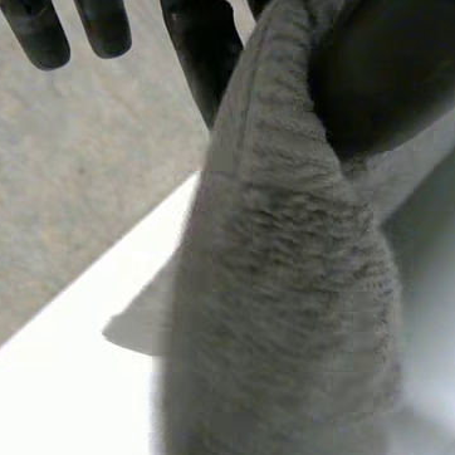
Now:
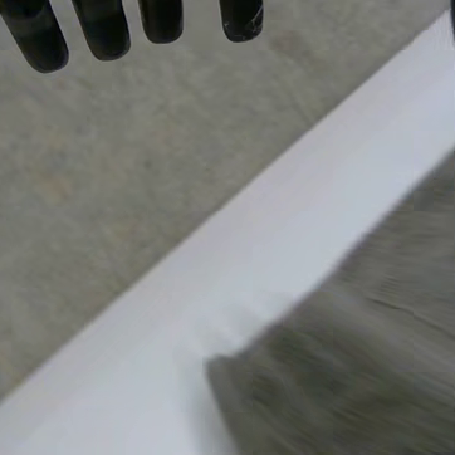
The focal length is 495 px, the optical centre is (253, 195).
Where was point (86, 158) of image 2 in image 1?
[20, 167]
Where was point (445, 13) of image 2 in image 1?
hidden
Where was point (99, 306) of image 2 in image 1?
[36, 305]
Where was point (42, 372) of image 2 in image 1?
out of view
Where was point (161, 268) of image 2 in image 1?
[95, 267]
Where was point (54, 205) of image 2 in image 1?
out of view
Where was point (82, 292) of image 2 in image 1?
[19, 293]
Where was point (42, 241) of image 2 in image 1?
out of view
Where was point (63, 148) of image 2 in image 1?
out of view
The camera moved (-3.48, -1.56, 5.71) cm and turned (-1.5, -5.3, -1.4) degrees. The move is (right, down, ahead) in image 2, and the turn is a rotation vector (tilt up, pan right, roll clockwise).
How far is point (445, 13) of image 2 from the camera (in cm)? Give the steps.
Match in image 1: hidden, so can't triangulate
Depth ≈ 72.1 cm
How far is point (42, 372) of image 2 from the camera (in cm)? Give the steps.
Match in image 1: out of view, so can't triangulate
Depth ≈ 54.1 cm
